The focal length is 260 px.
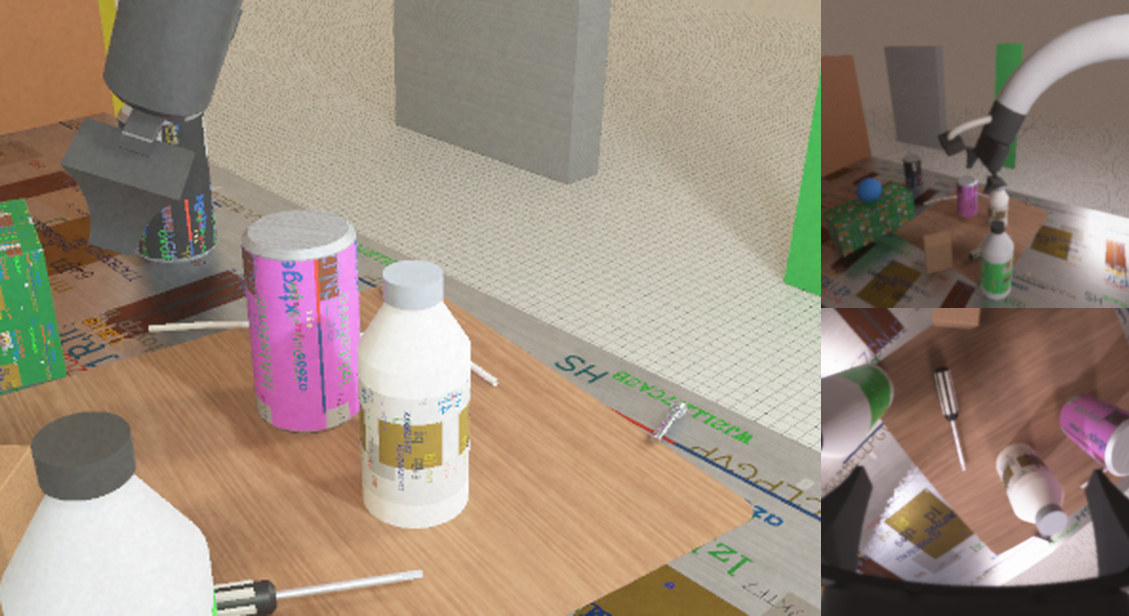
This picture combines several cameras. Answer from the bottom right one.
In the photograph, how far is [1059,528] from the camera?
24.3 cm

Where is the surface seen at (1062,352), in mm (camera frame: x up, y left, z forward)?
(138, -113, 298)

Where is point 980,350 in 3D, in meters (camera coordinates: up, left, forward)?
(0.131, -0.006, 0.288)

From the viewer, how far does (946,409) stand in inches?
11.75

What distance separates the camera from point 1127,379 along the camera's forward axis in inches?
12.77

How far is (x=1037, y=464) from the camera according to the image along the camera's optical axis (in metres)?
0.29

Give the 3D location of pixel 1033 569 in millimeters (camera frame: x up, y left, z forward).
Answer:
(-759, -393, 1688)

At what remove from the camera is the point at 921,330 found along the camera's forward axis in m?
0.27

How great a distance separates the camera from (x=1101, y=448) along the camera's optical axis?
240 mm

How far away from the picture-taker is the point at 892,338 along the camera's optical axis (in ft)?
0.88

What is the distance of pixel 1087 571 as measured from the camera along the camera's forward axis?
71.64 inches

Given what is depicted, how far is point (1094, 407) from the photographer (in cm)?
27.2
